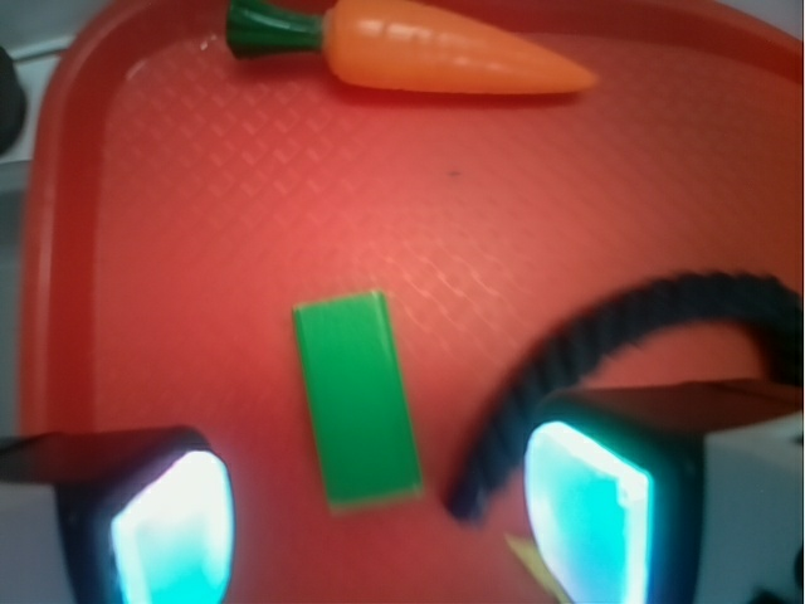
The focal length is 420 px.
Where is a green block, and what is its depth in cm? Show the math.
Location: (354, 380)
Edge pixels: (336, 299), (377, 500)
Apparent size = √((377 - 336)² + (500 - 299)²) = 205 px
Actual size ≈ 6.0 cm
Distance = focal length · actual size / apparent size = 420 · 6.0 / 205 = 12.3 cm
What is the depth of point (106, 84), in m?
0.137
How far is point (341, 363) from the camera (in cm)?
12.2
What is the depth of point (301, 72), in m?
0.143
